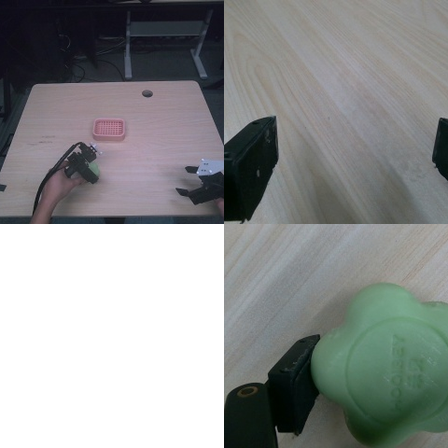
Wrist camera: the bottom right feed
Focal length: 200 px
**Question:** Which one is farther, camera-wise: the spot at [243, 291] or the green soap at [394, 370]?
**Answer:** the spot at [243, 291]

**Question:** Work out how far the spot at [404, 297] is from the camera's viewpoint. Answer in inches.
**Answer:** roughly 2.6 in

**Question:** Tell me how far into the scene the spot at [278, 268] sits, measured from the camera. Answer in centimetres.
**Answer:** roughly 10.7 cm

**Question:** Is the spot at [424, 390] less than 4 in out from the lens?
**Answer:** yes

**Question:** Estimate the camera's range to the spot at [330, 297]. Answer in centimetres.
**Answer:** roughly 10.5 cm

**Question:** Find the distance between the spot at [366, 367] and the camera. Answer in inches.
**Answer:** roughly 2.6 in

